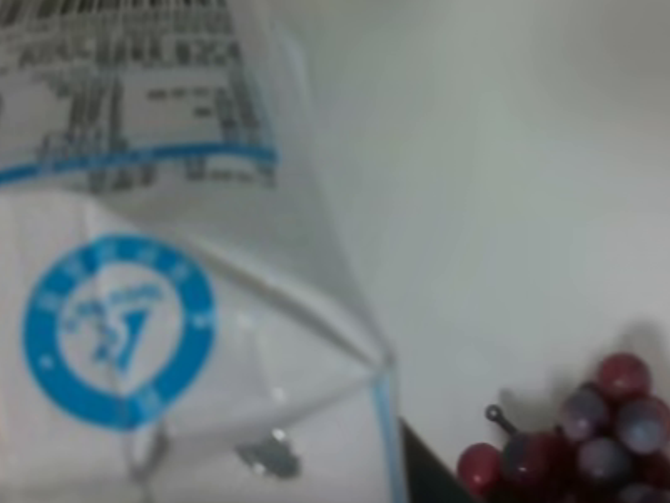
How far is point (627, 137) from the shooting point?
362 millimetres

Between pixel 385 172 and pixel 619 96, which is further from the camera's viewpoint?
pixel 385 172

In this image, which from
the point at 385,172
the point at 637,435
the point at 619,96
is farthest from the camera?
the point at 385,172

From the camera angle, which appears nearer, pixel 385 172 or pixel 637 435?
pixel 637 435

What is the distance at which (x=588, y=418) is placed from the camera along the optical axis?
32.3cm

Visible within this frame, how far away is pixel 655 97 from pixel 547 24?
5.1 centimetres

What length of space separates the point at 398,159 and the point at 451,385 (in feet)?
0.298

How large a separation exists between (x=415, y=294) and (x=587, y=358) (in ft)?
0.236

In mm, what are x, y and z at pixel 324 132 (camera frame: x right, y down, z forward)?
(-4, -49, 421)

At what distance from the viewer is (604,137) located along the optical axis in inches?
14.40

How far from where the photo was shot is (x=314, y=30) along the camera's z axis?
0.427 metres

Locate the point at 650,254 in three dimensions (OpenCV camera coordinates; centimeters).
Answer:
(11.1, 0.1, 35.4)

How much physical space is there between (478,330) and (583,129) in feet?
0.275

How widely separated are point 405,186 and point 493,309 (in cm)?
6.1

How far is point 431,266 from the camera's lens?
1.292 feet

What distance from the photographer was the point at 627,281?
1.170ft

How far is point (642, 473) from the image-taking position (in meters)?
0.320

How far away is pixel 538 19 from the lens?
38.1 cm

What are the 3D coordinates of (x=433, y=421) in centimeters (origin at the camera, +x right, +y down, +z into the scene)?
(3.7, 6.4, 38.6)

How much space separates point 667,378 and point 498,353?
6.1 centimetres

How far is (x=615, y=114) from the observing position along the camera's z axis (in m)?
0.364

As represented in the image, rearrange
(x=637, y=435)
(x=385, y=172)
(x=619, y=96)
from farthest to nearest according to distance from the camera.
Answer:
(x=385, y=172), (x=619, y=96), (x=637, y=435)
